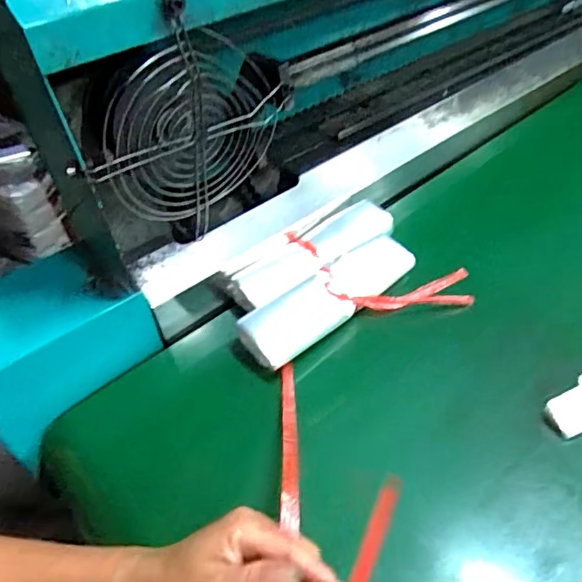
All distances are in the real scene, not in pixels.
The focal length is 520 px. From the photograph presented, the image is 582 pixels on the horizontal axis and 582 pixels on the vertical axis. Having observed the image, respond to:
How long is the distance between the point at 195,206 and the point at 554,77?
0.662 m

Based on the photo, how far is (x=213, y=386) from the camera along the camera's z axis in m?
0.537

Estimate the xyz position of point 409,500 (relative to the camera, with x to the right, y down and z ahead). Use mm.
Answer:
(94, 166, 409)

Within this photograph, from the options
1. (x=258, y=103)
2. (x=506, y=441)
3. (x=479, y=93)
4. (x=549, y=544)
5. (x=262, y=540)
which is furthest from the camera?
(x=479, y=93)

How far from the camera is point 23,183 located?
159.7cm

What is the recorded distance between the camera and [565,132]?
2.397 ft

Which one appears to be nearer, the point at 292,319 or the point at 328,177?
the point at 292,319

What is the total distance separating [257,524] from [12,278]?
0.371m

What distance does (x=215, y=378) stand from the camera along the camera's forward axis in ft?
1.788

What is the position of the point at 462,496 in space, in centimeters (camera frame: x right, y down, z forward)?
(13.6, 16.2, 40.5)

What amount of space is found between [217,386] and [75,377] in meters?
0.139

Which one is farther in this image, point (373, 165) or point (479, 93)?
point (479, 93)

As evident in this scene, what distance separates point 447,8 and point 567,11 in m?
0.427

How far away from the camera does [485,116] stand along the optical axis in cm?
73.6

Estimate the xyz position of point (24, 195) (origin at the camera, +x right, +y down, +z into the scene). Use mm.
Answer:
(-809, -291, 1606)

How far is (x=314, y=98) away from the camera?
0.557 meters

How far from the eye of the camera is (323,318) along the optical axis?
525mm

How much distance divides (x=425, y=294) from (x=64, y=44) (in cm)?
39.7

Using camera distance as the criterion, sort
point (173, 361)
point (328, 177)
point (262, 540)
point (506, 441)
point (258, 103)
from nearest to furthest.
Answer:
point (262, 540), point (506, 441), point (258, 103), point (173, 361), point (328, 177)

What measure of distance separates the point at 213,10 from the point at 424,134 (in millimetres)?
381

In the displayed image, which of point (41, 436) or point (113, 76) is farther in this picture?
point (41, 436)

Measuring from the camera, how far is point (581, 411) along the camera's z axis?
16.94 inches

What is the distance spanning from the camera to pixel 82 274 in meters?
0.533
